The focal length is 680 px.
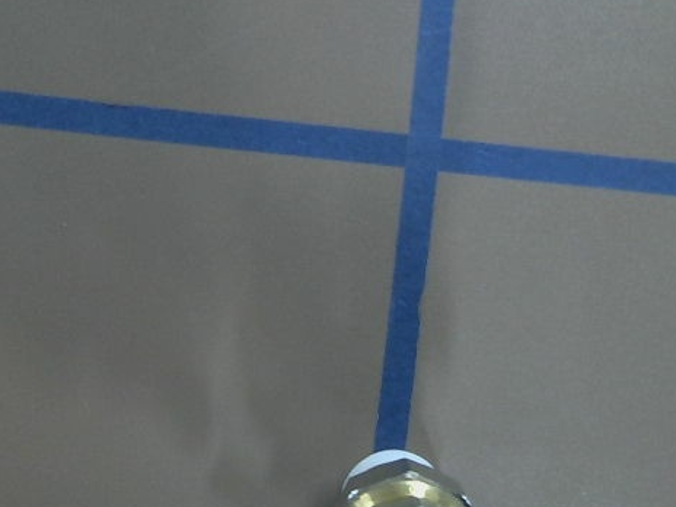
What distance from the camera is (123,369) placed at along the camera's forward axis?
0.684ft

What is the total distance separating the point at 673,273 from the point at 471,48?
0.093m

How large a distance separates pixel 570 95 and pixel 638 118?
2.2cm

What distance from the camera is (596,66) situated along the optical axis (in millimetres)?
204

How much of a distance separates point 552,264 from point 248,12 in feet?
0.393

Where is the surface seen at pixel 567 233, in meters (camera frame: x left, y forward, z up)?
(-0.070, 0.206, 0.006)

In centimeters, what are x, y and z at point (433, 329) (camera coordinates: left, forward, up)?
(-2.9, 20.7, -2.4)

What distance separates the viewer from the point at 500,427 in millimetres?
208

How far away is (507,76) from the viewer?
0.204 meters

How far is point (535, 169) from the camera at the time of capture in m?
0.205

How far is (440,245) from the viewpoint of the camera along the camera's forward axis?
0.206 meters

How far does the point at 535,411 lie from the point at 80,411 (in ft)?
0.461

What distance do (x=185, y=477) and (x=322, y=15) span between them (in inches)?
5.80

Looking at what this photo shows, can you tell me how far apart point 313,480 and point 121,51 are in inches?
5.64

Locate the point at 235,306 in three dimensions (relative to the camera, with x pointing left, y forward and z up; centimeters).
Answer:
(3.1, 20.8, -1.6)

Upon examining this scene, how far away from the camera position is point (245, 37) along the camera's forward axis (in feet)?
0.671

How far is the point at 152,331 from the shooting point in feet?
0.683

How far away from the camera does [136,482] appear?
0.210m
